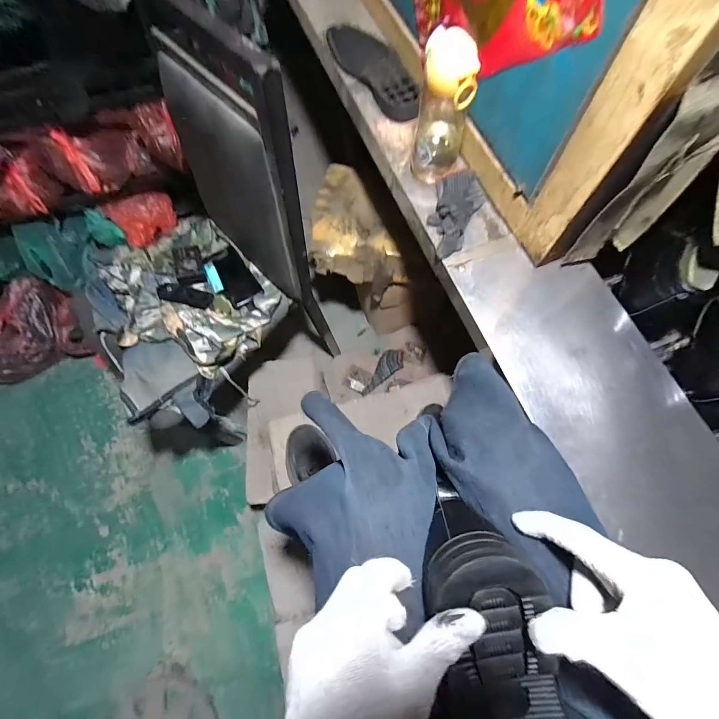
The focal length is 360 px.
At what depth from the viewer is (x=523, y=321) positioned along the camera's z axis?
21.49 inches

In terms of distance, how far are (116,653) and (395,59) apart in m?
1.596

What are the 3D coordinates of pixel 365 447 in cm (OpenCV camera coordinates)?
(0.6, 9.2, 37.7)

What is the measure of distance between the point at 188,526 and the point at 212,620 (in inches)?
10.43

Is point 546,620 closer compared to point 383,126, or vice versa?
point 546,620

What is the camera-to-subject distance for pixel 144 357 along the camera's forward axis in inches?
31.07

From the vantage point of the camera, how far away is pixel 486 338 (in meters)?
0.539

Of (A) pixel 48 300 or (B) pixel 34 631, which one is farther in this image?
(A) pixel 48 300

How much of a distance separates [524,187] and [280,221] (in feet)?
1.357

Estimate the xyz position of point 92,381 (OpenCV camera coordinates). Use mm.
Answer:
(-928, 78, 1262)

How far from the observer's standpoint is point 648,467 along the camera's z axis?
0.473m

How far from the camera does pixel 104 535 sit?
110.5 cm

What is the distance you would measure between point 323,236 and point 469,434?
2.380 ft

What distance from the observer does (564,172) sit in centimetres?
44.7

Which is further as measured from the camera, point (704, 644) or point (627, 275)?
point (627, 275)

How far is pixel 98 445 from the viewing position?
120.7 cm

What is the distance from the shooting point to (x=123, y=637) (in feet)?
3.301

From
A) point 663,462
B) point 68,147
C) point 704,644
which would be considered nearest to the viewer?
point 704,644

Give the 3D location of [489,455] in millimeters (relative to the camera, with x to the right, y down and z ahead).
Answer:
(123, 90, 342)

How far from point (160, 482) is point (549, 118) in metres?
1.323

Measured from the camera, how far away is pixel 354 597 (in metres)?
0.257

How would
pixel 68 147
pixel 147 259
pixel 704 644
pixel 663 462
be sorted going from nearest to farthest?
pixel 704 644, pixel 663 462, pixel 147 259, pixel 68 147

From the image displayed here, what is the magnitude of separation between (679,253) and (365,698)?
603 mm
